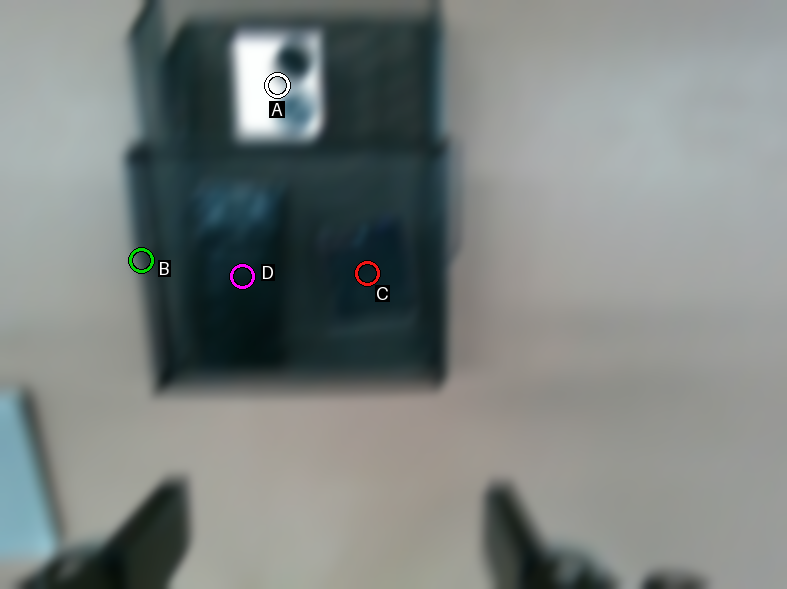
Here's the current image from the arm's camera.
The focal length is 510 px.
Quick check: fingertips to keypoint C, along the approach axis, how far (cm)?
25.7 centimetres.
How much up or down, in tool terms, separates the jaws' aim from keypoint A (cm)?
Up 22.5 centimetres.
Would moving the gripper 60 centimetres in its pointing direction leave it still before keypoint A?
No.
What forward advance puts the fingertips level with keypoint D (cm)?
26.0 centimetres.
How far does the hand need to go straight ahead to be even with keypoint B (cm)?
25.4 centimetres.
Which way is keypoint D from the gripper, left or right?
Left.
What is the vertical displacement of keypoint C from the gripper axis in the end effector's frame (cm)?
Up 6.3 centimetres.
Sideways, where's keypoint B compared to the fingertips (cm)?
Left 17.5 centimetres.
